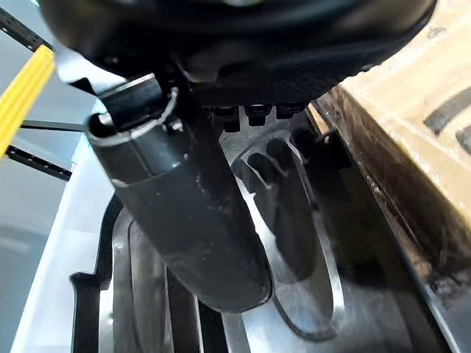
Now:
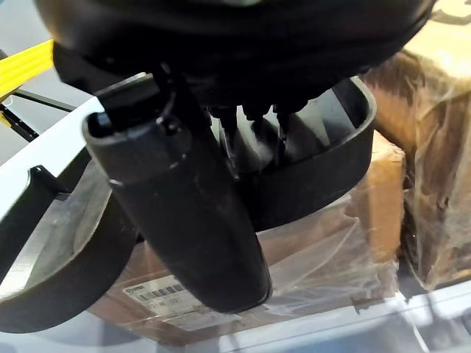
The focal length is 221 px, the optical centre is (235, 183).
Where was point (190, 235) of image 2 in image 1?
on the gripper
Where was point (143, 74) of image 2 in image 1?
moved
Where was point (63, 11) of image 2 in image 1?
on the gripper
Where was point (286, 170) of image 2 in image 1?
moved
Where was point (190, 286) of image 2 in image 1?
on the gripper
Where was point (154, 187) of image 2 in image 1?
on the gripper
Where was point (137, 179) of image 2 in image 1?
on the gripper
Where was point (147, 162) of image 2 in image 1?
on the gripper
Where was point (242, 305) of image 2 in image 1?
on the gripper
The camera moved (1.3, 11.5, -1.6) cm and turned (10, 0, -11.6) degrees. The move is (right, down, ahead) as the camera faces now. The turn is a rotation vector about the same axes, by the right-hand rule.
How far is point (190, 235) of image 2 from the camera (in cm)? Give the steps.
Same point in image 1: it moves with the camera, so can't triangulate
Depth ≈ 7.2 cm
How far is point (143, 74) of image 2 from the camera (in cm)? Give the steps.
Same point in image 1: it moved, so can't triangulate
Depth ≈ 5.7 cm
